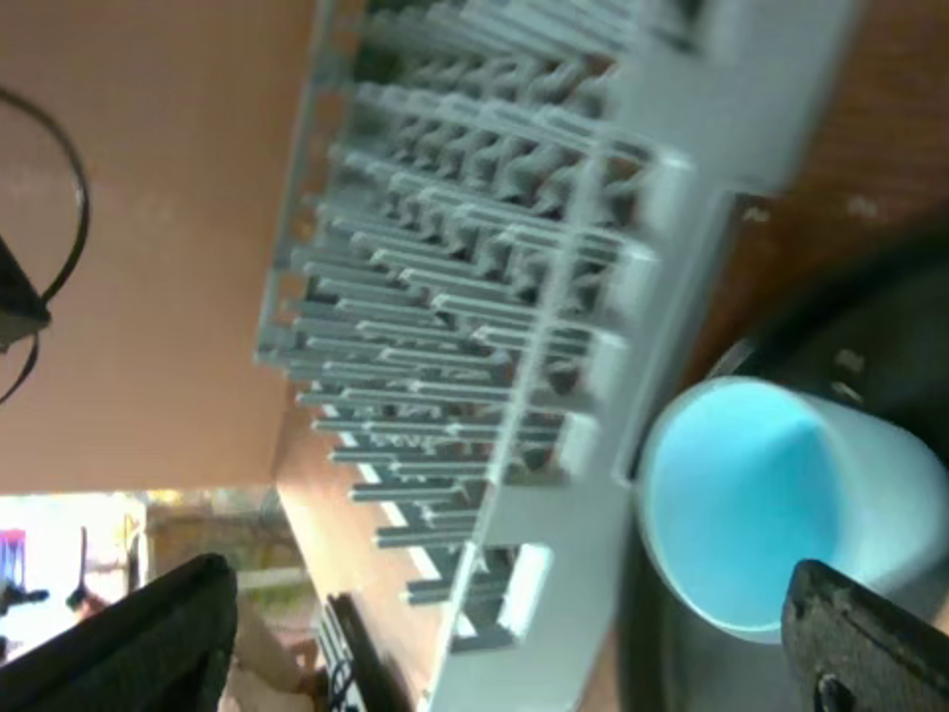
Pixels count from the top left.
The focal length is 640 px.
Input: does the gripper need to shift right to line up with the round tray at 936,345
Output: yes
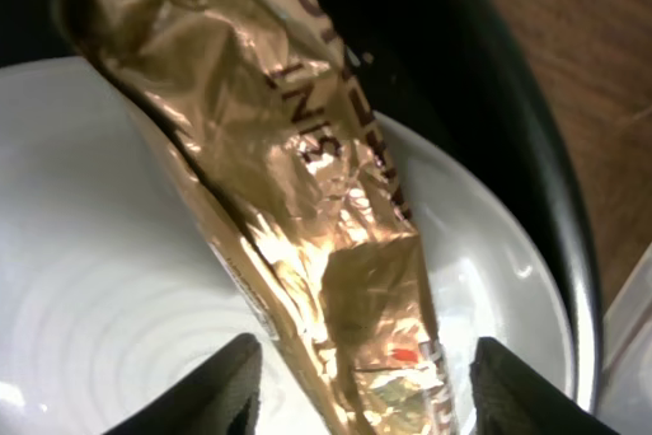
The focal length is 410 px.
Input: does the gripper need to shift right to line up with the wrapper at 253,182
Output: no
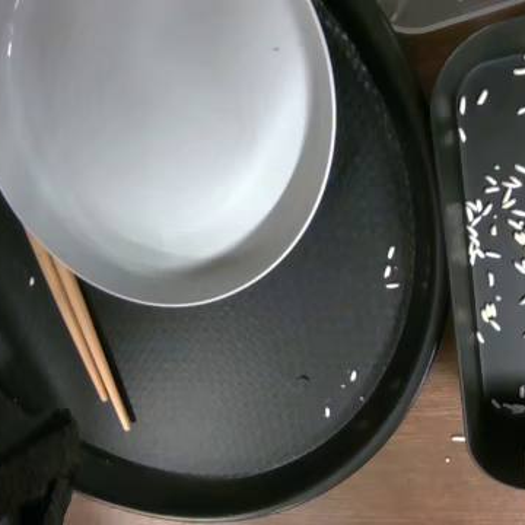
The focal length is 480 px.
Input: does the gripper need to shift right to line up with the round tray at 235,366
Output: no
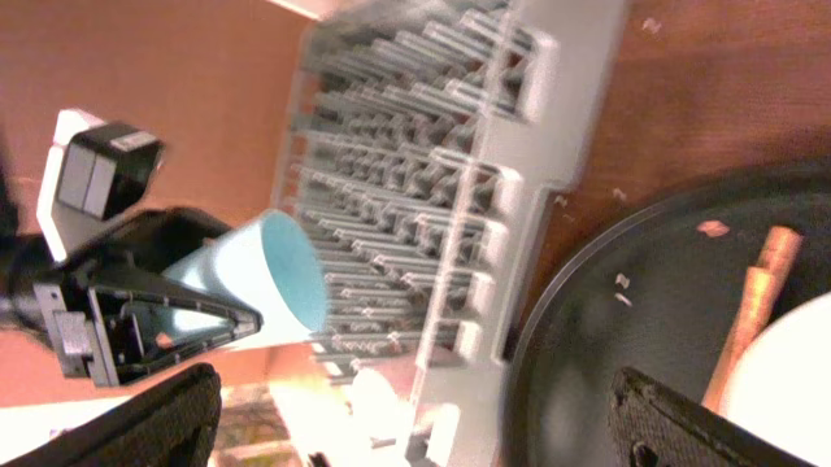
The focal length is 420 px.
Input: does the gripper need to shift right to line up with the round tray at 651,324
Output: yes
